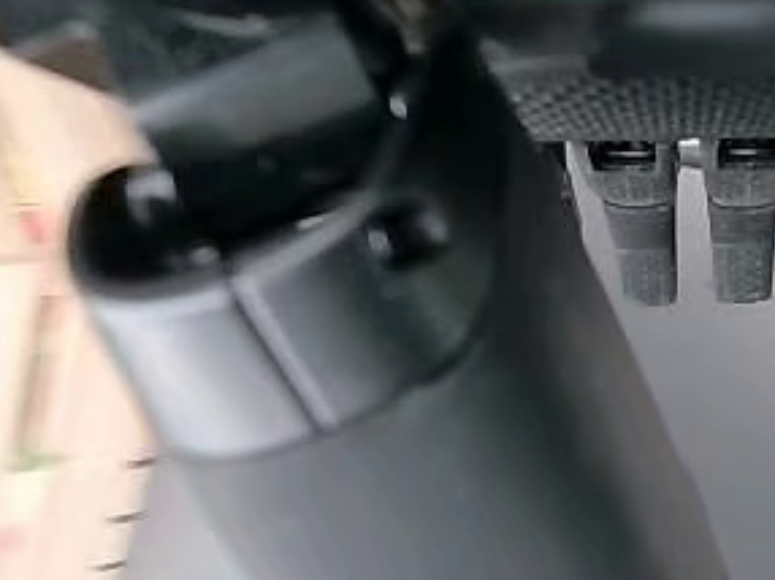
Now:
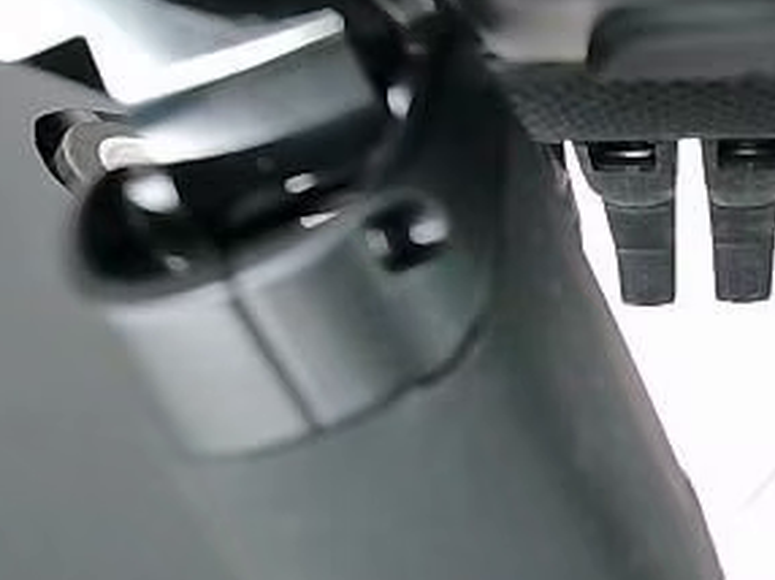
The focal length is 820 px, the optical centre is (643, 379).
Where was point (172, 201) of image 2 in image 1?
on the gripper
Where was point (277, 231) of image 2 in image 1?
on the gripper
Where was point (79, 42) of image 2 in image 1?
on the gripper
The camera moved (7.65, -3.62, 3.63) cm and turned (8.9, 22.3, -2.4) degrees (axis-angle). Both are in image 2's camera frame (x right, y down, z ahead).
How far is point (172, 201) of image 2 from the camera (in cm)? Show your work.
In image 1: it moves with the camera, so can't triangulate
Depth by eye: about 6.3 cm
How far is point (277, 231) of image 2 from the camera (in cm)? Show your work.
In image 1: it moves with the camera, so can't triangulate
Depth by eye: about 6.1 cm
